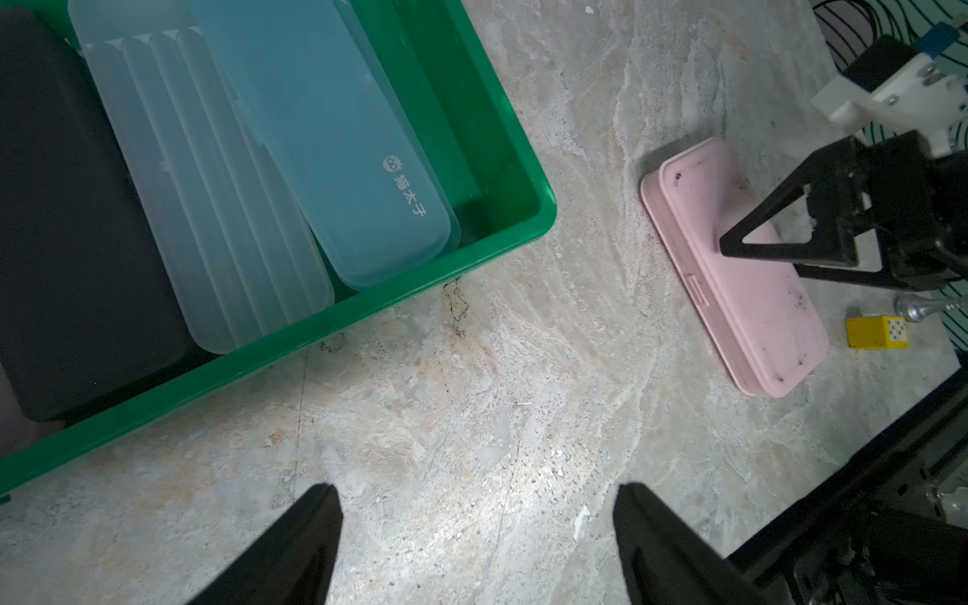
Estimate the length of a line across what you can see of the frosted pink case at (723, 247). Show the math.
True size ≈ 21.3 cm
Edges: (676, 155), (795, 385)
Apparent size = √((795 − 676)² + (385 − 155)²) = 259 px
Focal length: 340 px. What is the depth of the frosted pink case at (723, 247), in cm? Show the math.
Distance = focal length × true size ÷ apparent size = 340 × 21.3 ÷ 259 = 28.0 cm
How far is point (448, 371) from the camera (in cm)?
23.9
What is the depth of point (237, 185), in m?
0.197
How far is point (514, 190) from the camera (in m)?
0.224
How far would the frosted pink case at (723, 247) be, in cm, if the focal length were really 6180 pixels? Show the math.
Distance = focal length × true size ÷ apparent size = 6180 × 21.3 ÷ 259 = 508.2 cm
